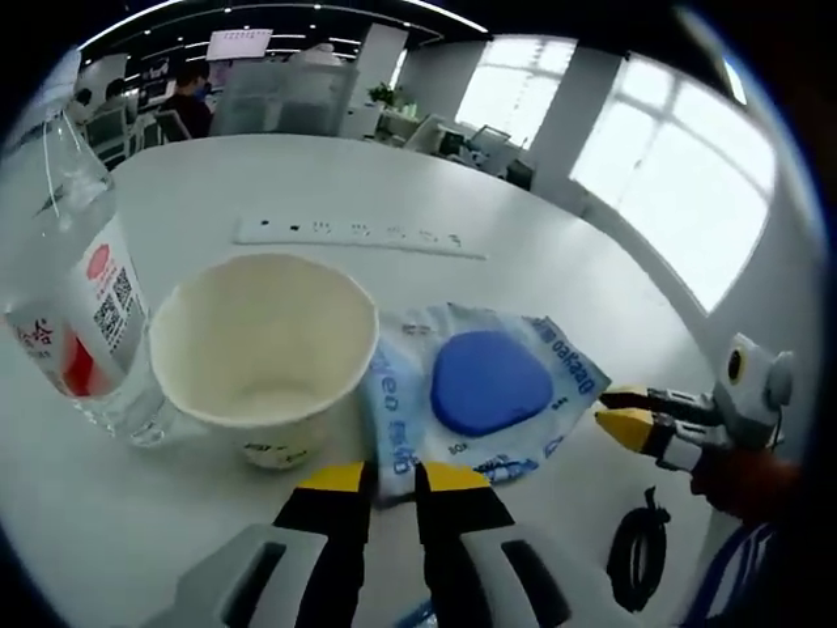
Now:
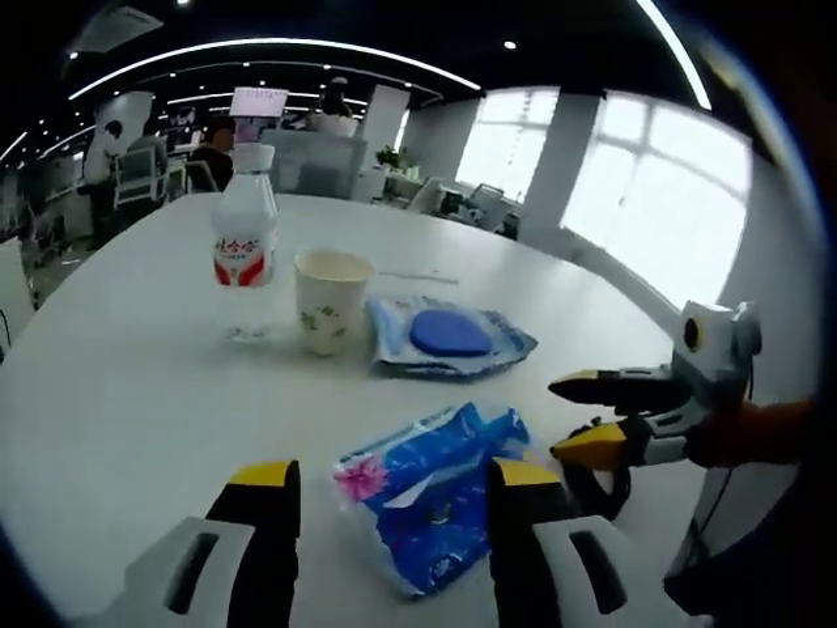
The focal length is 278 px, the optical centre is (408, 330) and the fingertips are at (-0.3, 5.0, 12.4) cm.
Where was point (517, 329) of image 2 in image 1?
[581, 355]
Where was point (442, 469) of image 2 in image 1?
out of view
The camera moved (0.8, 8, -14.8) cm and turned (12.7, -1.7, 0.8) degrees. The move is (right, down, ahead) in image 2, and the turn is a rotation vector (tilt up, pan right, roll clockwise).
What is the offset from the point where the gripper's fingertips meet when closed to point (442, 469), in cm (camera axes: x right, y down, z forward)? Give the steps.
Match in image 1: out of view, so can't triangulate
Depth by eye ≈ 13.5 cm
Right of the camera ≈ 1.8 cm
Down from the camera ≈ 7.4 cm
Offset = (right, down, depth) − fingertips = (1.8, 7.4, 13.5) − (-0.3, 5.0, 12.4) = (2.1, 2.4, 1.1) cm
Between the fingers? no
